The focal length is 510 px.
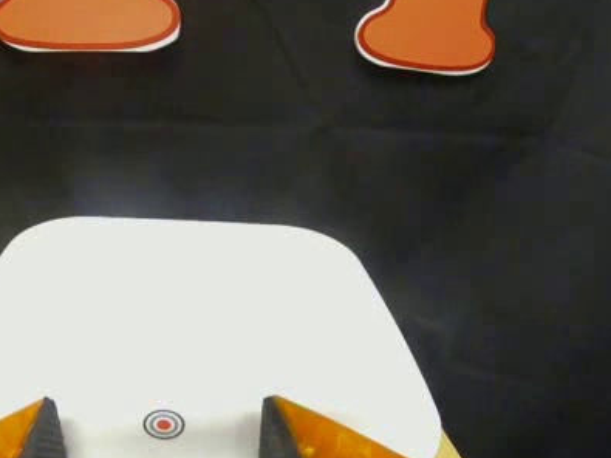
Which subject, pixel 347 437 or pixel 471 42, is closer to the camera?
pixel 347 437

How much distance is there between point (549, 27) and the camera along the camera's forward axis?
431 millimetres

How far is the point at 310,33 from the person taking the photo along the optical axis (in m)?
0.37

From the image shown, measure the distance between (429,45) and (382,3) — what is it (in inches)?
2.50

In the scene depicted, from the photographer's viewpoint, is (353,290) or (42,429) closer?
(42,429)

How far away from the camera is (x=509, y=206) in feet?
1.88

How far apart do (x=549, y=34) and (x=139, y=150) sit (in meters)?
0.44

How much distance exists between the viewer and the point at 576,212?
1.795 ft

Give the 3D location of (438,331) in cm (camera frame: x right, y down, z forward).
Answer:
(19.0, 15.7, 65.6)

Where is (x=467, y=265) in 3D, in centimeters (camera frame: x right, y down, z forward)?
(21.1, 5.3, 61.0)

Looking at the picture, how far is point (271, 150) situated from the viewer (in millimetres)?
432

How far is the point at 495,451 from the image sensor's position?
0.68 meters

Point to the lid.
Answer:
(172, 321)

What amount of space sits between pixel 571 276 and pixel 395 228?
0.852 feet

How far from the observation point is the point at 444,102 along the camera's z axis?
1.487 ft

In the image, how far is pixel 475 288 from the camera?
619mm

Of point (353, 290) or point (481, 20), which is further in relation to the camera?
point (481, 20)

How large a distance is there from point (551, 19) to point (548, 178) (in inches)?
8.23
